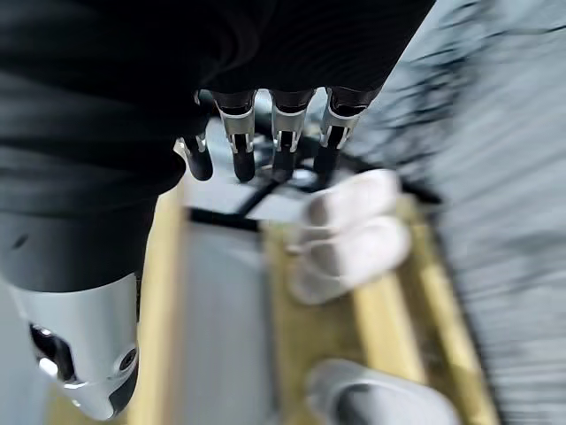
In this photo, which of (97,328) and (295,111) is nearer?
(97,328)

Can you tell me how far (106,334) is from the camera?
0.070 meters

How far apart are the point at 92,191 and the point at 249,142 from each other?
0.125 m

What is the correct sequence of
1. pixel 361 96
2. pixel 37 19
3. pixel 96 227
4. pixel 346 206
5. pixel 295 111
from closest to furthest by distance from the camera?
pixel 37 19
pixel 96 227
pixel 361 96
pixel 295 111
pixel 346 206

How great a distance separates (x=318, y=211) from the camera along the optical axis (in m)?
0.559

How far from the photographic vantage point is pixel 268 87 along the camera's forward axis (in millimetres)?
85

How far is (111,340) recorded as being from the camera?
71 mm

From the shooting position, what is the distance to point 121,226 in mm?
64

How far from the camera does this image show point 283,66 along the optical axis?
7.4cm

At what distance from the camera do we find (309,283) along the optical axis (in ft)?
1.747

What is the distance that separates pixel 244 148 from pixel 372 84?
9.9 cm

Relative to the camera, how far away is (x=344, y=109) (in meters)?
0.129

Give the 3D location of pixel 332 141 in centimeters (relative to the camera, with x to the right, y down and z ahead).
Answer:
(3.4, -4.7, 15.4)

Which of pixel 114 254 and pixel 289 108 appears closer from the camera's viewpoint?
pixel 114 254

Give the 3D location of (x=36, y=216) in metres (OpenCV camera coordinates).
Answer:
(-0.046, -0.002, 0.056)

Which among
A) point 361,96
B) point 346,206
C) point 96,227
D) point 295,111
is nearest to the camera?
point 96,227

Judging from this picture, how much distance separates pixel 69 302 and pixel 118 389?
3.2 cm

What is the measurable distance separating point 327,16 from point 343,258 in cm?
47.0

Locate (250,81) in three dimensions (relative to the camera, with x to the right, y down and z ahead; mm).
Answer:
(-5, -42, 81)

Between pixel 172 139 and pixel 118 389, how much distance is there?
69 mm

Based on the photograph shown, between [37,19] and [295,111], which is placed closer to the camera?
[37,19]

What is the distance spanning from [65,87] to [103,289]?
0.043 meters

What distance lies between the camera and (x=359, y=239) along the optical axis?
1.612 ft
